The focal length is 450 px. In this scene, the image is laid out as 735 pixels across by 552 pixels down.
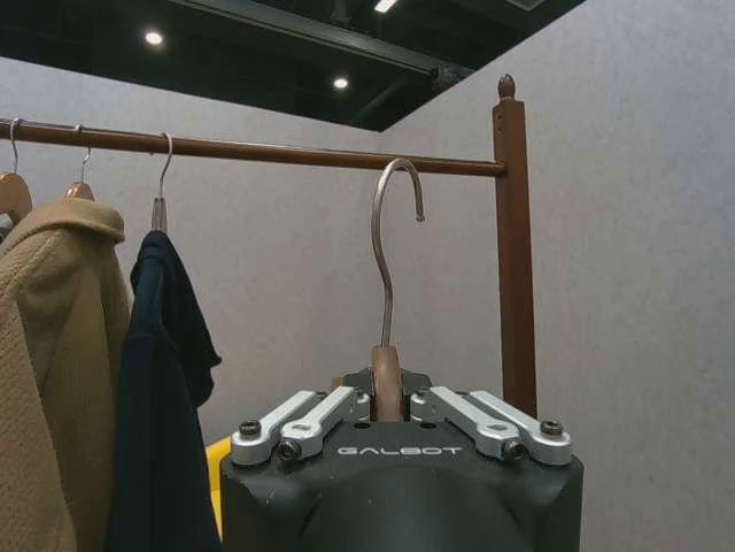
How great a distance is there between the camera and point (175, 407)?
384 mm

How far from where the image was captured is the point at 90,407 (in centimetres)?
39.4

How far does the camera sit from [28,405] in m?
0.332

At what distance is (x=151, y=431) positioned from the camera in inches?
14.41

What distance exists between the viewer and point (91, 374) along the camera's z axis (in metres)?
0.400

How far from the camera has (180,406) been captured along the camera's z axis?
0.388m

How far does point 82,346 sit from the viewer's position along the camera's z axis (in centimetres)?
39.8

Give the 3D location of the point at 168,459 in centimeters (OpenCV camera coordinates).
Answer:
(-16.1, 14.9, 37.2)

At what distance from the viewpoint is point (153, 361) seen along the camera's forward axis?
0.379 meters

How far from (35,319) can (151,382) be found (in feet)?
0.354

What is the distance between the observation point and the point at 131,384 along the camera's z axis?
1.213ft

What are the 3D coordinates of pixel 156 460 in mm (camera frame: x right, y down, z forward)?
(-169, 148, 368)

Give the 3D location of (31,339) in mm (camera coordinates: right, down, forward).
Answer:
(-270, 49, 365)
